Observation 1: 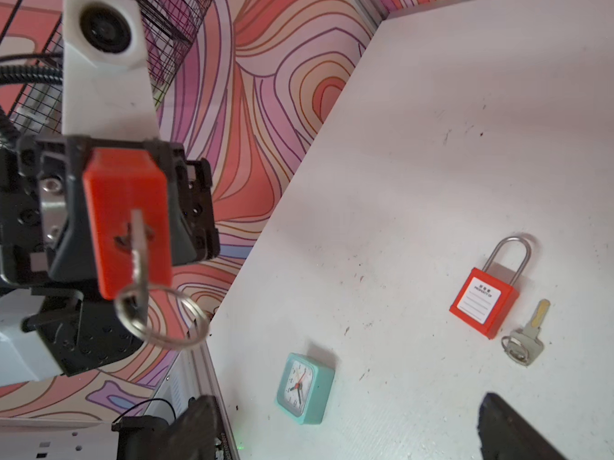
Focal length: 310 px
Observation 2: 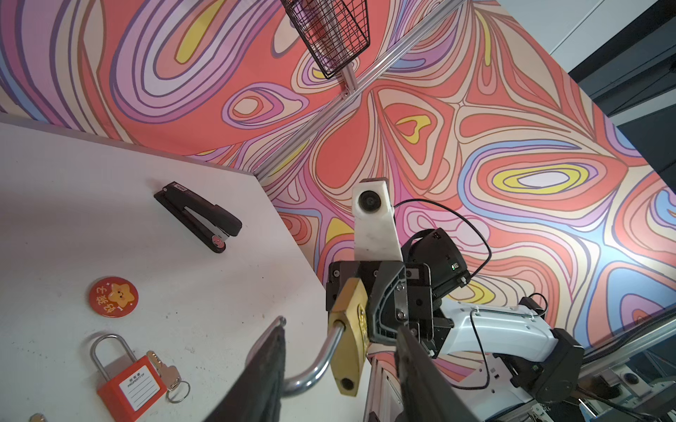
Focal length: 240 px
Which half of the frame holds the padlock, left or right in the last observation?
left

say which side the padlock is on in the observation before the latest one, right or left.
right

